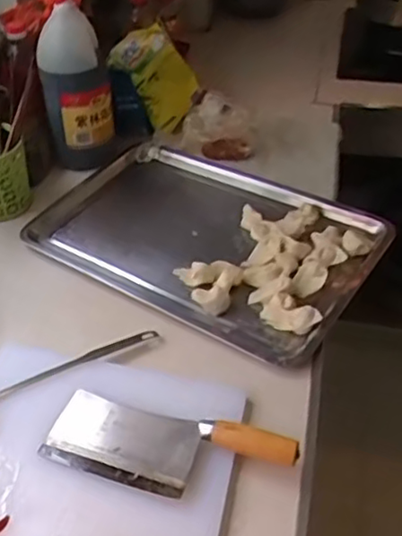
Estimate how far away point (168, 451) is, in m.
0.67
